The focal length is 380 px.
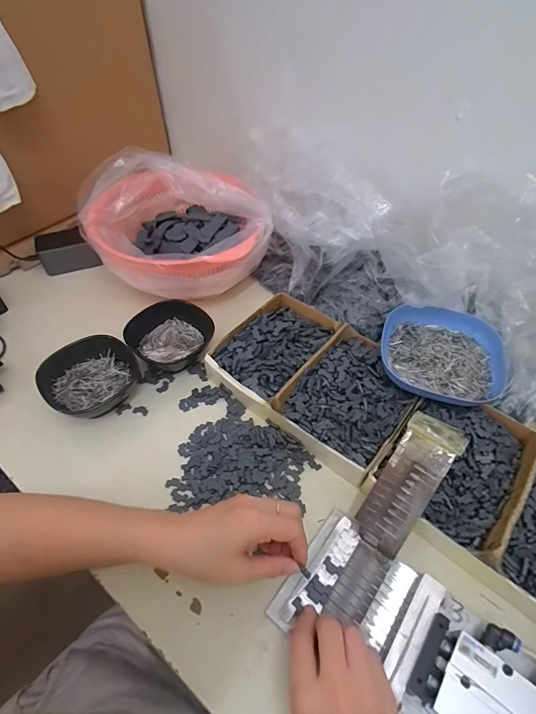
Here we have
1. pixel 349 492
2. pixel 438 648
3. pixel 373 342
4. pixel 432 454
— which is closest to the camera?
pixel 438 648

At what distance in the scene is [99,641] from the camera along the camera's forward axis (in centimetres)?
45.9

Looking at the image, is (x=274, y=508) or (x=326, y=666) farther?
(x=274, y=508)

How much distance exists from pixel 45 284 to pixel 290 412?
484 mm

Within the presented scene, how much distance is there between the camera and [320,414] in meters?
0.429

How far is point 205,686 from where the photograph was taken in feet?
1.024

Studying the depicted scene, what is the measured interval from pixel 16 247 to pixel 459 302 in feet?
2.308

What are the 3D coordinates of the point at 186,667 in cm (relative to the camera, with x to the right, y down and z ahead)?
(-6.8, 26.3, 31.9)

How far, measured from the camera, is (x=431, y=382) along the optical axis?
0.450 meters

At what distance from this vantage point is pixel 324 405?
1.433ft

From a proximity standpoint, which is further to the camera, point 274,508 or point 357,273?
point 357,273

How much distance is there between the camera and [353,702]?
0.244 meters

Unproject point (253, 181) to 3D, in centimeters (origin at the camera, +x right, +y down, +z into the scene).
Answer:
(-2.2, -25.9, 55.5)

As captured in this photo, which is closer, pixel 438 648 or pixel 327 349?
pixel 438 648

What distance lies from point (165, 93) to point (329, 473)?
0.788 metres

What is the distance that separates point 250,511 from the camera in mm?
302

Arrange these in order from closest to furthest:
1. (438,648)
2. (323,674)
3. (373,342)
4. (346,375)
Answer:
(323,674)
(438,648)
(346,375)
(373,342)

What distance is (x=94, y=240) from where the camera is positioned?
0.524m

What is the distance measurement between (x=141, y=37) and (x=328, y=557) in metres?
0.834

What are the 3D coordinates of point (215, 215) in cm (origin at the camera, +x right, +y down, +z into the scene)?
(-8.1, -22.2, 58.9)

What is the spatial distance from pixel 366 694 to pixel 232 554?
0.124m

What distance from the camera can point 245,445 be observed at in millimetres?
437

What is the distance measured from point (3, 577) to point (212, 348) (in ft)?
0.976
